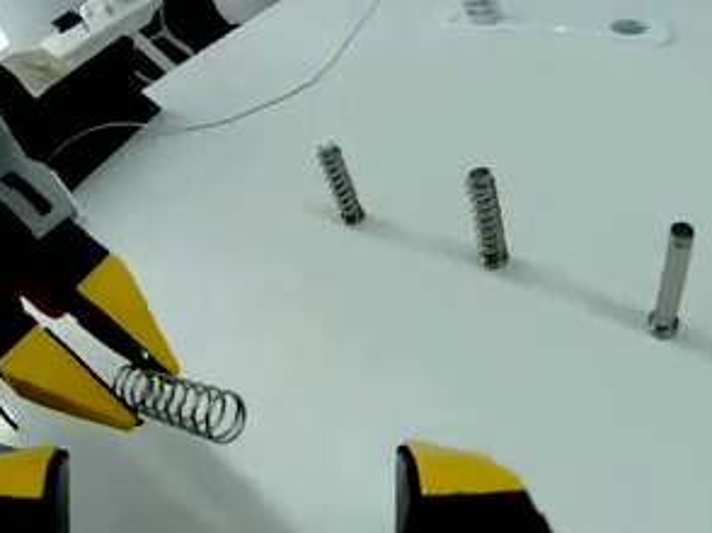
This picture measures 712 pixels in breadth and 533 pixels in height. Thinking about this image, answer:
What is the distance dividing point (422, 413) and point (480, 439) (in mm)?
31

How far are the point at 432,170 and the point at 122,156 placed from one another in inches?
15.86

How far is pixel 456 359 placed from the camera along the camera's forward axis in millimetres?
238

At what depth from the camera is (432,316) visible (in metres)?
0.262

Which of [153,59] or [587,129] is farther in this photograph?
[153,59]

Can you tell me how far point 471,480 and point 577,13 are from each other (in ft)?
1.720

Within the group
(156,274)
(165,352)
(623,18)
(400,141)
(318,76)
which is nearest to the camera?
(165,352)

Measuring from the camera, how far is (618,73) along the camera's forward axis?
1.189ft

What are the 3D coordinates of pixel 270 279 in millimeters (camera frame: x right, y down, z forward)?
(-54, 9, 319)

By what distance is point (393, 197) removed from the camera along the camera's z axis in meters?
0.342

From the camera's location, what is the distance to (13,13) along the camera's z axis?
3.234 meters

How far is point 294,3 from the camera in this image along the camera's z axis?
0.838 metres

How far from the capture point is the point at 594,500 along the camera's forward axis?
169 millimetres

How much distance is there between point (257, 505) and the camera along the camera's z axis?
0.209 metres

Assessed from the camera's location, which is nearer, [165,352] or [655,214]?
[165,352]

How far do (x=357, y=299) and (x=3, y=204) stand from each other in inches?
7.44

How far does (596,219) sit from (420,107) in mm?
201

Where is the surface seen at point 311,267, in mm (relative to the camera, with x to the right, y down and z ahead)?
(-28, 1, 316)

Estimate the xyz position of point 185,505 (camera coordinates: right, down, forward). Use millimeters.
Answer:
(-75, 116, 215)

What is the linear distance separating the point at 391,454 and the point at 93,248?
149 mm

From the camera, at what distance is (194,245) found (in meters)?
0.374

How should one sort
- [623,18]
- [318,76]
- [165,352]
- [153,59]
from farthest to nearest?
[153,59] → [318,76] → [623,18] → [165,352]

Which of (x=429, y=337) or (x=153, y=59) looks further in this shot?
(x=153, y=59)
